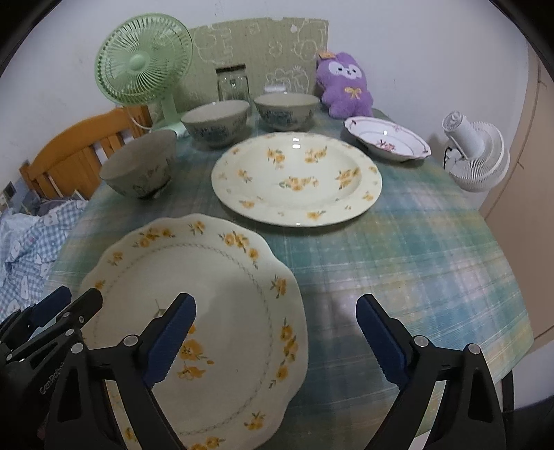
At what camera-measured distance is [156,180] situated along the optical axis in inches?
9.49

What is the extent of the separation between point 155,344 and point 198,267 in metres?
0.123

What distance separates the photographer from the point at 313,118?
44.7 centimetres

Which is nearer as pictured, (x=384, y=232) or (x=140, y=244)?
(x=140, y=244)

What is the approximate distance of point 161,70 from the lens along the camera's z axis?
0.272 m

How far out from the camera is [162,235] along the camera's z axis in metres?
0.191

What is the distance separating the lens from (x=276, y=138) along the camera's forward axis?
306 mm

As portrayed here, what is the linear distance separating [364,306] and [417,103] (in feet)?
2.591

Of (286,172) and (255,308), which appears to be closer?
(255,308)

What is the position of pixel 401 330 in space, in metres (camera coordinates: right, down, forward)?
(0.053, 0.040, 0.073)

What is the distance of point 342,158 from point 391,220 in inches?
4.45

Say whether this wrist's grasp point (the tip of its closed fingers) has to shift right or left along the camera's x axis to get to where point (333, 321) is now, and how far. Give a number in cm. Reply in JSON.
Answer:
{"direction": "right", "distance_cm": 4.6}

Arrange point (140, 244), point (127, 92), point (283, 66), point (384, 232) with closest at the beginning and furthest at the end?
point (140, 244)
point (384, 232)
point (127, 92)
point (283, 66)

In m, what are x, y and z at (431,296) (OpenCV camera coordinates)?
(0.155, 0.059, 0.164)

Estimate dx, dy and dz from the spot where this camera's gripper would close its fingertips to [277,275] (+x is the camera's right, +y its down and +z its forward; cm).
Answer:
(0.0, -0.8, 2.4)

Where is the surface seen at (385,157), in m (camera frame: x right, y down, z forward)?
(0.189, -0.137, 0.315)

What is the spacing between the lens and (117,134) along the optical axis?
1.723 ft

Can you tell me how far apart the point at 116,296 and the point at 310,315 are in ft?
0.609

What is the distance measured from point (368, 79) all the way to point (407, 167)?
40.1 cm

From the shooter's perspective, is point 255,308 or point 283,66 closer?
point 255,308

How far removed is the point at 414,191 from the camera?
266 mm

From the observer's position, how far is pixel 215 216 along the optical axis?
244mm

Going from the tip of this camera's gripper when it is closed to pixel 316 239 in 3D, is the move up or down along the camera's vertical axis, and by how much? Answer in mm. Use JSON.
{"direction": "up", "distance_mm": 34}

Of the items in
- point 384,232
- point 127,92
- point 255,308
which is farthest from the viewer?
point 127,92

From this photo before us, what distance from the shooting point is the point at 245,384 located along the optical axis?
0.120 meters

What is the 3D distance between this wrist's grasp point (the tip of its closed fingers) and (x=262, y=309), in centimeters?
3.2

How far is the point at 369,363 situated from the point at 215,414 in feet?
0.398
